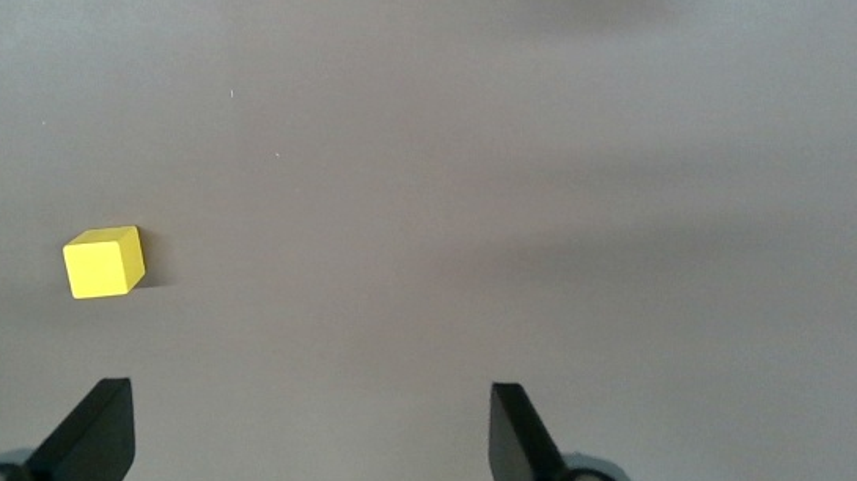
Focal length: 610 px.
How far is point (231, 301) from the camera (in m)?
0.58
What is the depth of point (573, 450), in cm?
61.3
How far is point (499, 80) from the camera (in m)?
0.54
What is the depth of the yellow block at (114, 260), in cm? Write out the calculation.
Actual span: about 6.3 cm
Edge pixels: (66, 266), (141, 258)
Span in the image = sqrt((141 - 66)^2 + (266 - 258)^2) = 75 px
Depth = focal length * actual span / span in the image = 610 * 6.3 / 75 = 51.2 cm
